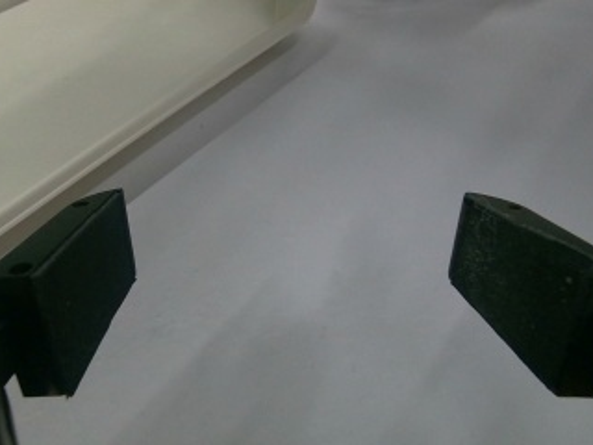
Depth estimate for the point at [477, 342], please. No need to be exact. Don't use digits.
Fourteen centimetres.
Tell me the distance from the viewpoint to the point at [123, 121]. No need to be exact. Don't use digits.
Nineteen centimetres.
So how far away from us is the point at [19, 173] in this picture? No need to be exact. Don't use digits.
Seventeen centimetres.
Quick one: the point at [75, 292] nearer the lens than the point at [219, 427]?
Yes.
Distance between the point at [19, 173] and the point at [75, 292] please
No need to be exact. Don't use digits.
Fourteen centimetres.
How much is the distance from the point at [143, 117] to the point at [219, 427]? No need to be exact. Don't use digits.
Twelve centimetres.
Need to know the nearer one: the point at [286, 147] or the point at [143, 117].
The point at [143, 117].
